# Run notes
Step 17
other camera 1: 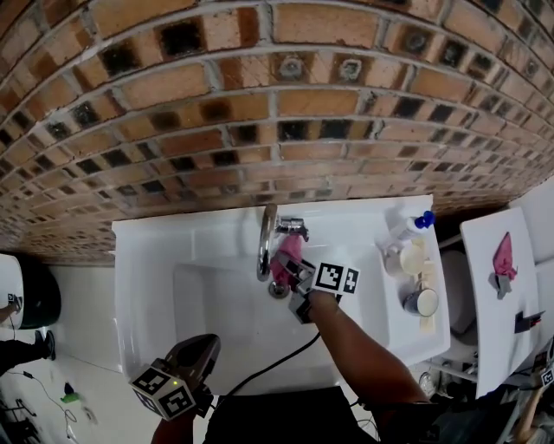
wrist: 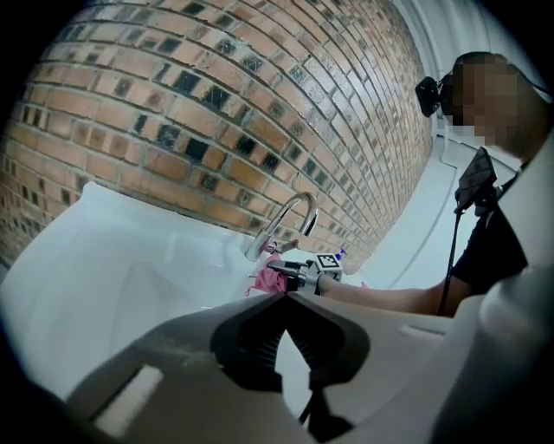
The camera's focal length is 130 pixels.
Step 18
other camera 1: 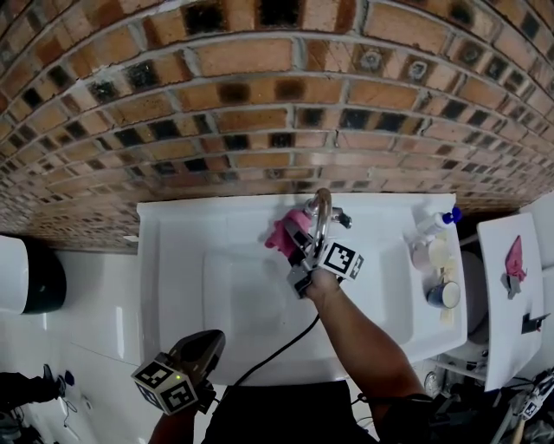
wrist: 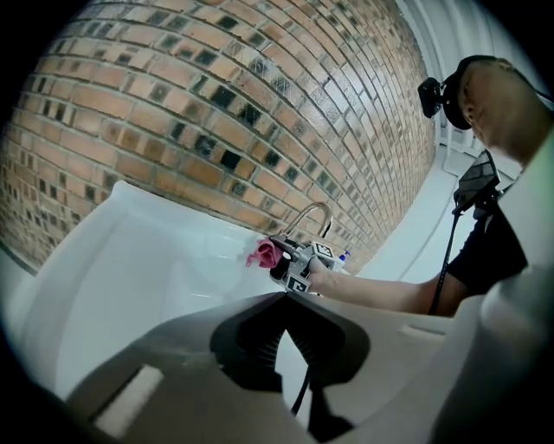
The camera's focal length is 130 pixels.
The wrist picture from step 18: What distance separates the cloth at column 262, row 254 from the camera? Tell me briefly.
Depth: 35.3 centimetres.
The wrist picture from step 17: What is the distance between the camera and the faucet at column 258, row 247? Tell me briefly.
38.1 centimetres.
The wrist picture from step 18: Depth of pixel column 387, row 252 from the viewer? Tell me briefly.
Depth: 116.6 centimetres.
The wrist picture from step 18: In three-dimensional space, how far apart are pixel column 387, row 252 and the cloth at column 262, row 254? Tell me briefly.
Best guess: 147.9 centimetres.
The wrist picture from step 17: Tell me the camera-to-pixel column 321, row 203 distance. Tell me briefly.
50.4 centimetres.
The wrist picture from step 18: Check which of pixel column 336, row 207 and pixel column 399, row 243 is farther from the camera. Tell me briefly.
The more distant is pixel column 399, row 243.
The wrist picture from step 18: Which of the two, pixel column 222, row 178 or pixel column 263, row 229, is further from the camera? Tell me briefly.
Pixel column 263, row 229 is deeper.
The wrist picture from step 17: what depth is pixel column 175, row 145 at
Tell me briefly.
The depth is 22.0 centimetres.
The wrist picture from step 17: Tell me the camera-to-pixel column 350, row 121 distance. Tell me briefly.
Close to 35.6 centimetres.
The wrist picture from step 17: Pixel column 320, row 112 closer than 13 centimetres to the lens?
No
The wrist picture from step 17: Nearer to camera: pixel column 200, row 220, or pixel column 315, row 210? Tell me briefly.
That would be pixel column 315, row 210.
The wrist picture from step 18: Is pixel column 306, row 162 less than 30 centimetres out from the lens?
No
